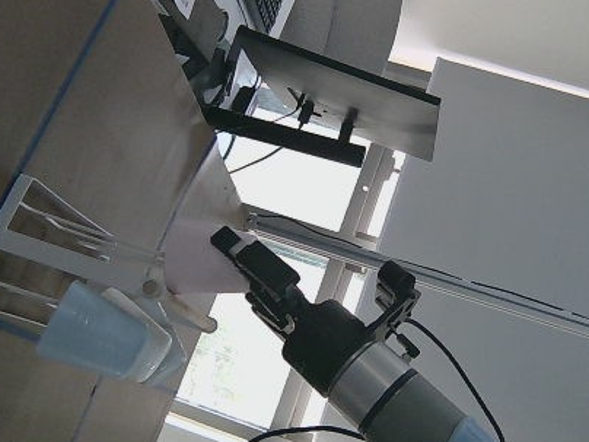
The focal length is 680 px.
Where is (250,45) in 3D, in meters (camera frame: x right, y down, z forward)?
(-0.066, -0.263, 1.028)

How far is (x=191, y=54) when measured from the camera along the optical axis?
1094mm

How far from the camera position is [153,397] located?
1245 millimetres

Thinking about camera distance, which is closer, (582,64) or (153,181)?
(153,181)

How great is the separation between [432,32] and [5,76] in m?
2.35

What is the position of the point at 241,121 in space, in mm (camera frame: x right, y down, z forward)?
(-97, -181, 1252)

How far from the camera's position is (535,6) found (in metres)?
2.36

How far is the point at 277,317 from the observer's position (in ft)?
2.07

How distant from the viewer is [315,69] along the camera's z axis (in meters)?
1.01

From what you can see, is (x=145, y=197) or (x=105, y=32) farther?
(x=145, y=197)

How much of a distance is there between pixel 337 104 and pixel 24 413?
26.51 inches

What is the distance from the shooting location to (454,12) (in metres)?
2.55

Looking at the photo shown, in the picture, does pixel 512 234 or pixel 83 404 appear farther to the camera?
pixel 512 234

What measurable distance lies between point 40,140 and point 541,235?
7.376 feet

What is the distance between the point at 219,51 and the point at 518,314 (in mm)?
775

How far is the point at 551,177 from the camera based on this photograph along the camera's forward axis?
2.63 meters

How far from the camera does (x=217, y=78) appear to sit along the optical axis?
1.23 meters

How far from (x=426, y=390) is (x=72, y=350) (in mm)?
315

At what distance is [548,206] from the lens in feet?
8.53

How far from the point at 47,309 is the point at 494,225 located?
2111 mm

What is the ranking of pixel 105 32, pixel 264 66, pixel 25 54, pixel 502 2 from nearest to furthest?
pixel 25 54
pixel 105 32
pixel 264 66
pixel 502 2

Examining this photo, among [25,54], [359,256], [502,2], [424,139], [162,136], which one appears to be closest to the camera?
[25,54]

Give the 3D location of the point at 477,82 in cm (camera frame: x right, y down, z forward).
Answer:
(75.6, -57.2, 277.7)
